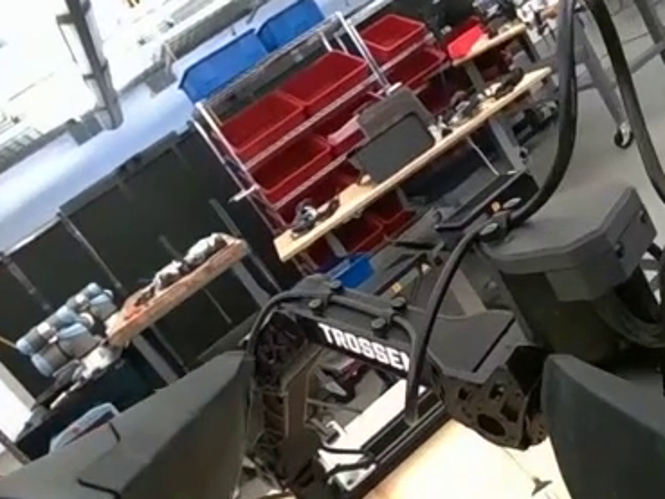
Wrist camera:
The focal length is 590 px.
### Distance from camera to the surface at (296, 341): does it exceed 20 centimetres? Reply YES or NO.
YES.

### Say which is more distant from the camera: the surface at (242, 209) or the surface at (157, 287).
surface at (242, 209)

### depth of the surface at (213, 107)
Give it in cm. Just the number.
362

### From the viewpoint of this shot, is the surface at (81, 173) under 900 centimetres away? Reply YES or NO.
YES.

